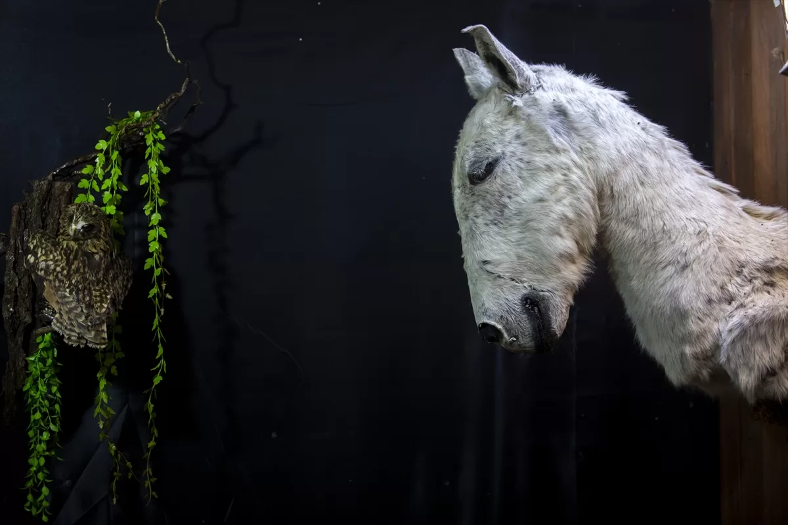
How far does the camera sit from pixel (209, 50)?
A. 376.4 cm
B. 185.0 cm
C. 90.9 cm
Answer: B. 185.0 cm
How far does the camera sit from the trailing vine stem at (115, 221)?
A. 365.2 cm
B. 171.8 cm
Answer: B. 171.8 cm
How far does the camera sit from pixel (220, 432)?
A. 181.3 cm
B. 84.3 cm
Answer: A. 181.3 cm
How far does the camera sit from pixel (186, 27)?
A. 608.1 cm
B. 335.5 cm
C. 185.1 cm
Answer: C. 185.1 cm
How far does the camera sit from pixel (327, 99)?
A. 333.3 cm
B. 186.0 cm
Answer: B. 186.0 cm
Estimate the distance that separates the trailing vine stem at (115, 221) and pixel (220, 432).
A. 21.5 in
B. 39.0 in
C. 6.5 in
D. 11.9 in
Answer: A. 21.5 in
